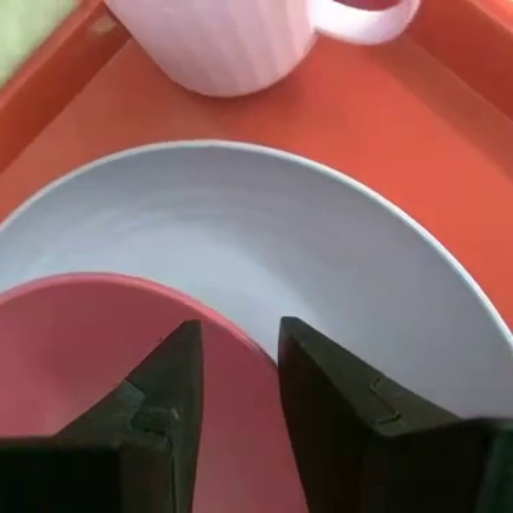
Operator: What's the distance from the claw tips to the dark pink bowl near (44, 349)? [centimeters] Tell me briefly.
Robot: The dark pink bowl near (44, 349) is 7.4 centimeters away.
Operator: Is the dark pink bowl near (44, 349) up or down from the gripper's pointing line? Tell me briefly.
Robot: Go down.
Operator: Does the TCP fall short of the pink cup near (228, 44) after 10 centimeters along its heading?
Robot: no
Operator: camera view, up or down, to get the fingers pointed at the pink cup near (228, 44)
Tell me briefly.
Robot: Up, as the camera sees it.
